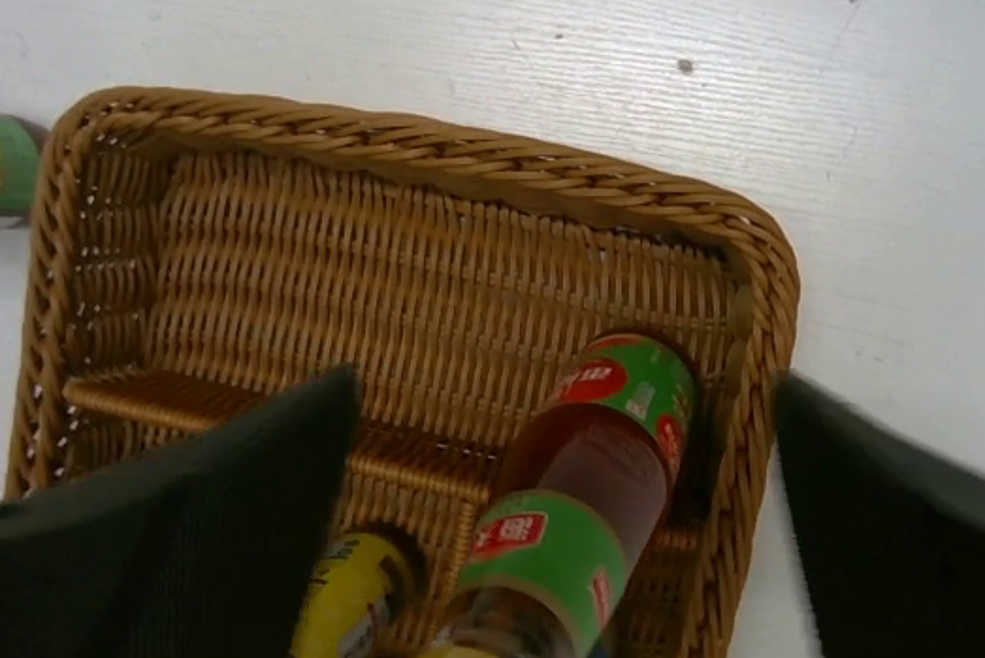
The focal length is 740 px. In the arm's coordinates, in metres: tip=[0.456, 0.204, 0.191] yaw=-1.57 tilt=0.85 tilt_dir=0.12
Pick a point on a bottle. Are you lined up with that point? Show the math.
Bottle: at (597, 504)
Going straight down, the gripper lands at: (625, 328)
Error right in the picture: about 0.003 m
Error up in the picture: about -0.036 m
Picture right, in the arm's axes = (cos(yaw), sin(yaw)) = (cos(-1.57), sin(-1.57)) = (0.001, -1.000)
Picture up, in the arm's axes = (-sin(yaw), cos(yaw)) = (1.000, 0.001)
Move = error right * picture right + error up * picture up = 0.003 * (0.001, -1.000) + (-0.036) * (1.000, 0.001) = (-0.036, -0.003) m
Goal = tip + move = (0.456, 0.204) + (-0.036, -0.003) = (0.420, 0.201) m
Length of the move = sqrt((-0.036)^2 + (-0.003)^2) = 0.036 m
Lined up (within 0.02 m)? 0.036 >= 0.02, so no
